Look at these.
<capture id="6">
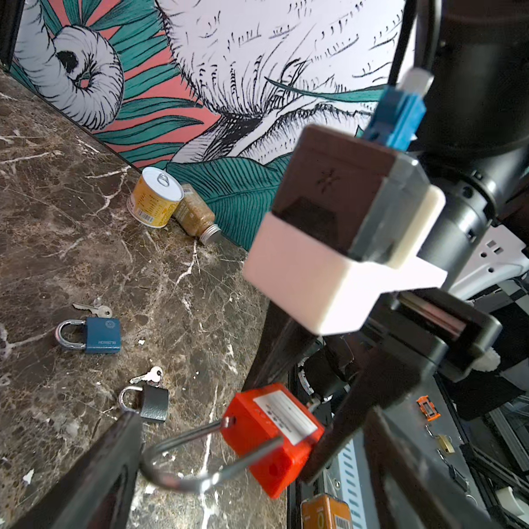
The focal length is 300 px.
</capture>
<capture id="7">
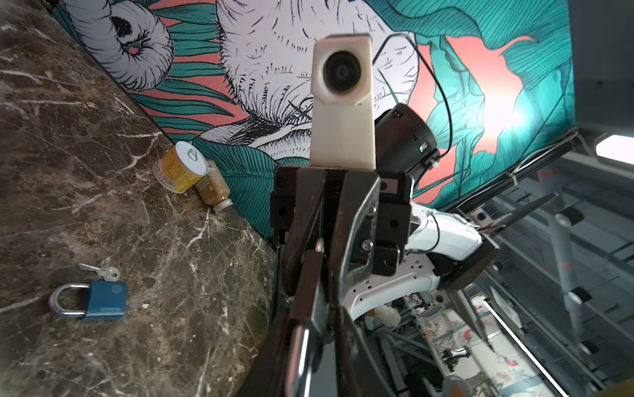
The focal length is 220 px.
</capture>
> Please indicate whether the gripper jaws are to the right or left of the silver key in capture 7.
Right.
